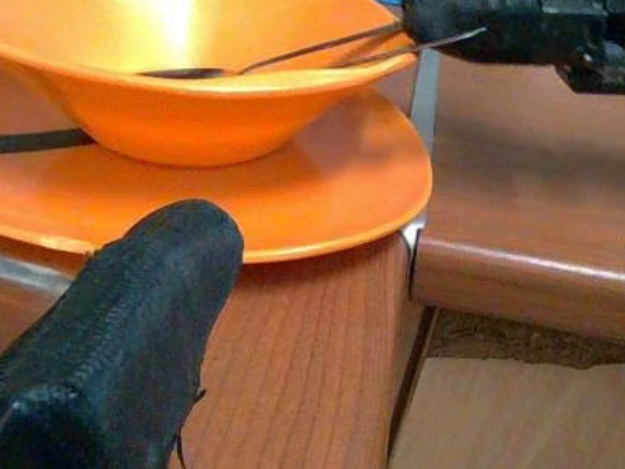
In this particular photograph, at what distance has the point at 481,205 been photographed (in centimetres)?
27.9

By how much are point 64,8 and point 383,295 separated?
208 mm

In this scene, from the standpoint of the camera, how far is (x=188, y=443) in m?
0.163

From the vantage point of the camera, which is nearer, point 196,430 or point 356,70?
point 196,430

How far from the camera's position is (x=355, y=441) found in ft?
0.552

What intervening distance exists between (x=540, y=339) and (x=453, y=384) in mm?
58

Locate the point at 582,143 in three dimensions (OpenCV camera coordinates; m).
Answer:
(0.155, -0.052, 0.345)

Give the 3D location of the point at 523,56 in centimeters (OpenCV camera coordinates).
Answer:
(8.4, -7.1, 24.0)

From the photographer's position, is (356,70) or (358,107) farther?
(358,107)

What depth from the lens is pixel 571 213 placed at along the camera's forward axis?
28.1cm

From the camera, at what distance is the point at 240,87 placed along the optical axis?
192 millimetres

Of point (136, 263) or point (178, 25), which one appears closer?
point (136, 263)

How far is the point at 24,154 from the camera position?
25.3cm

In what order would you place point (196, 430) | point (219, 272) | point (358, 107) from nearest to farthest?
1. point (219, 272)
2. point (196, 430)
3. point (358, 107)

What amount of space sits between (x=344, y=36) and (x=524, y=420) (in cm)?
21.9

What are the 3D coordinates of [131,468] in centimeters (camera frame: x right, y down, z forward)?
(-1.9, 2.5, 7.0)

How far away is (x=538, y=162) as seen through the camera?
320mm

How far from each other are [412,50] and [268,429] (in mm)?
141

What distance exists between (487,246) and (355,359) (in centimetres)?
9.2

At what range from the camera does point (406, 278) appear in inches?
9.67

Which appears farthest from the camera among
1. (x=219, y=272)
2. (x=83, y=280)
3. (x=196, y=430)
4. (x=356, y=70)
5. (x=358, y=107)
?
(x=358, y=107)

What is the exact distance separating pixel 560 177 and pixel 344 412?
193mm

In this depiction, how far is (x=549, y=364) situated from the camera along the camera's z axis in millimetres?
296
